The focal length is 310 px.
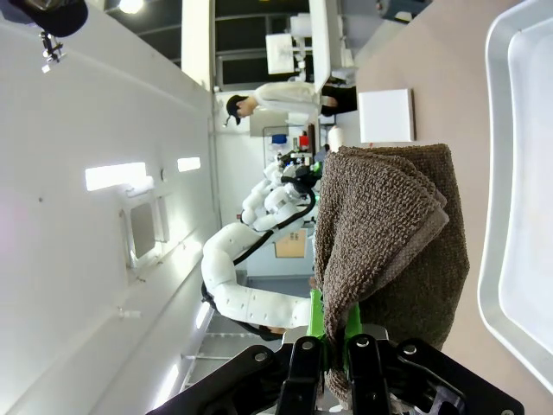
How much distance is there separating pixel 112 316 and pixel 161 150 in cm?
193.5

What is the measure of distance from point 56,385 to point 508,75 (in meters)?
2.367

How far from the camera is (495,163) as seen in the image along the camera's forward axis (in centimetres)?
28.6

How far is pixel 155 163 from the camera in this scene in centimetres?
322.1

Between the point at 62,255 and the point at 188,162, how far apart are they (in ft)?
8.891

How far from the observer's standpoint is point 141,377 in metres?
2.519

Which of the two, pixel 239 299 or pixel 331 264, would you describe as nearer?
pixel 331 264

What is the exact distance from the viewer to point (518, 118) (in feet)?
0.844

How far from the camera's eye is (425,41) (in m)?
0.444

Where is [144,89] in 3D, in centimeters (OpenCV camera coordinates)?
(-133.8, -133.9, 295.1)

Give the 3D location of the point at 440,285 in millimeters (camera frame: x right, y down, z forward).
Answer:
(81, 33, 135)

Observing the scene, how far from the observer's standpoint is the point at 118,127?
2497mm

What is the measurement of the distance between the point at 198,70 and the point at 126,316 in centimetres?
419.3

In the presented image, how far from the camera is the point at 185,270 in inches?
156.75

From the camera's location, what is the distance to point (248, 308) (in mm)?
929

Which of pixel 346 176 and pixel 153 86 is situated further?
pixel 153 86

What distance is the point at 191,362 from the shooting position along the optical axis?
3.733 m

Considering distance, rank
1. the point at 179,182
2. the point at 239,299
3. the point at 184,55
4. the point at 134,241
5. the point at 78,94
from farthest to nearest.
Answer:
1. the point at 184,55
2. the point at 179,182
3. the point at 134,241
4. the point at 78,94
5. the point at 239,299

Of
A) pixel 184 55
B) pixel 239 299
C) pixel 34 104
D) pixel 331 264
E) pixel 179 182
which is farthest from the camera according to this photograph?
pixel 184 55

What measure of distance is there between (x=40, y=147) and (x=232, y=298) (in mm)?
1593

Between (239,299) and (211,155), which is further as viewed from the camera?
(211,155)

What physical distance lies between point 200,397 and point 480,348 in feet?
1.357

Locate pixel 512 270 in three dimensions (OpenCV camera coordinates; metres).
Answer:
(0.274, 0.060, 0.282)
